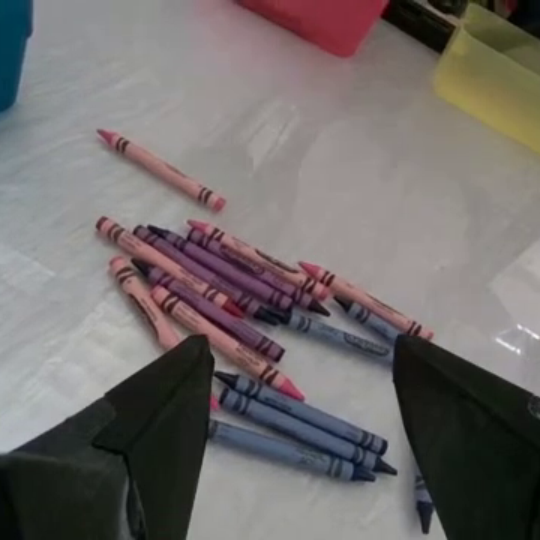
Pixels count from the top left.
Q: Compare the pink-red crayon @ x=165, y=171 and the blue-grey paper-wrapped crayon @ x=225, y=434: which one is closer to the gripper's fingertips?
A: the blue-grey paper-wrapped crayon
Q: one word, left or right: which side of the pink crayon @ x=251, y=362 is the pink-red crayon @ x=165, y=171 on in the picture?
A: left
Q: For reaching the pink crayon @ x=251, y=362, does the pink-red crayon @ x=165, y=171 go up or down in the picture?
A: down
